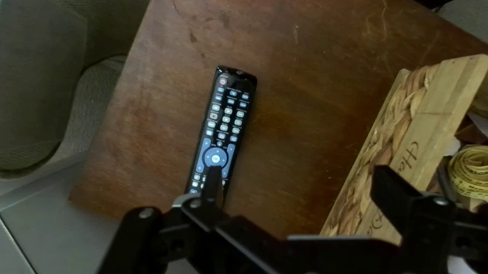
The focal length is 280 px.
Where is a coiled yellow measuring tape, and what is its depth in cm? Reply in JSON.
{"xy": [470, 169], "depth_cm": 32.7}
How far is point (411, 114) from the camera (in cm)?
28.2
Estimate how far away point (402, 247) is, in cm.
7.9
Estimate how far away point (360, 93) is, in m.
0.345
